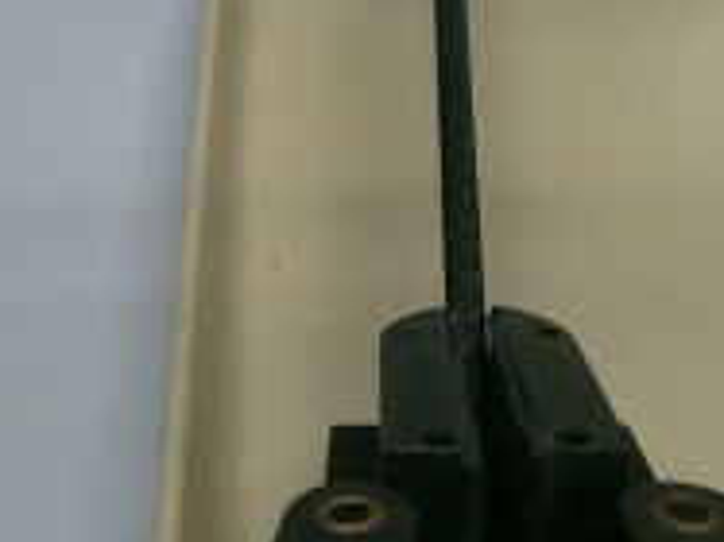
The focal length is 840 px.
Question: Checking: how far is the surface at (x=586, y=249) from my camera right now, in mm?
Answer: 146 millimeters or so.

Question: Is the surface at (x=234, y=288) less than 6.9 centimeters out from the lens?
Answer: no

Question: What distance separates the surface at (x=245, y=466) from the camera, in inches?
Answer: The depth is 4.7 inches.

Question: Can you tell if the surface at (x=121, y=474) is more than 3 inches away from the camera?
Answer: yes

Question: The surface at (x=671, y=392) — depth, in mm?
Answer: Roughly 128 millimeters from the viewpoint.

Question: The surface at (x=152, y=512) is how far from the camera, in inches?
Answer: Approximately 4.6 inches.

